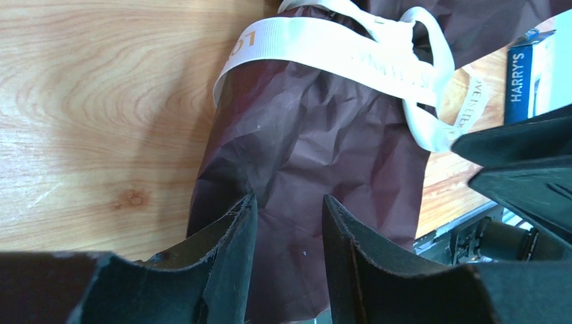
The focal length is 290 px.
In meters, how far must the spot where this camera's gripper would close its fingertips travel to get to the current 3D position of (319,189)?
0.042

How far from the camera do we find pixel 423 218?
1.219ft

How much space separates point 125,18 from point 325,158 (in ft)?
0.433

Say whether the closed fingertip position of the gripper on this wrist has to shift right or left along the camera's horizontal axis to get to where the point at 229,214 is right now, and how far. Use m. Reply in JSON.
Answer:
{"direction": "left", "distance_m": 0.022}

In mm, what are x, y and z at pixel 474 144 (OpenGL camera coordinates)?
(119, 14, -189)

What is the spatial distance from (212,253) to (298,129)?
0.106 metres

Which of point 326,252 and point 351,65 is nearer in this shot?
point 326,252

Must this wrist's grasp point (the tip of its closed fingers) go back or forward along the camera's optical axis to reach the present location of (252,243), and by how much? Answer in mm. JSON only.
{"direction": "back", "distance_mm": 18}

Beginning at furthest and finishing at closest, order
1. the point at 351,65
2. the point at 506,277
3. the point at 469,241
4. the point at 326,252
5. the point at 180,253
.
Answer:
the point at 469,241 → the point at 351,65 → the point at 326,252 → the point at 180,253 → the point at 506,277

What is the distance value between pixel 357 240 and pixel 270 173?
7.6 centimetres

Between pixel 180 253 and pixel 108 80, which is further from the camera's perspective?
pixel 108 80

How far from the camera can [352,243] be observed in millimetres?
85

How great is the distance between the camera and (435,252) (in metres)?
0.407

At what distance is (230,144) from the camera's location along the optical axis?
0.130m

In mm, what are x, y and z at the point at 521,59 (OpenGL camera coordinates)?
(350, 160, -438)

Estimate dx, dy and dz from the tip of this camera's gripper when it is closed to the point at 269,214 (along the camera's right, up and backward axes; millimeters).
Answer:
(-11, -11, -15)

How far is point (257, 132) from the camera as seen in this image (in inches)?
5.31

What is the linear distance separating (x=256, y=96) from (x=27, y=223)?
0.120 meters

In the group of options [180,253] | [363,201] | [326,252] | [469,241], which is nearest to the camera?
[180,253]

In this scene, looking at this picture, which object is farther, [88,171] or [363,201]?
[363,201]

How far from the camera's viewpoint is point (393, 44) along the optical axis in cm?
16.4

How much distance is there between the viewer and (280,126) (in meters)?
0.142

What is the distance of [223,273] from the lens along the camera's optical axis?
7.1cm

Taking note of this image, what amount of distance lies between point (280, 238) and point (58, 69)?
0.441 ft

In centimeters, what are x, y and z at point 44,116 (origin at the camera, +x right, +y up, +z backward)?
(-11.0, 2.2, -12.8)

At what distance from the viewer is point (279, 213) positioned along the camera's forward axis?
168 mm
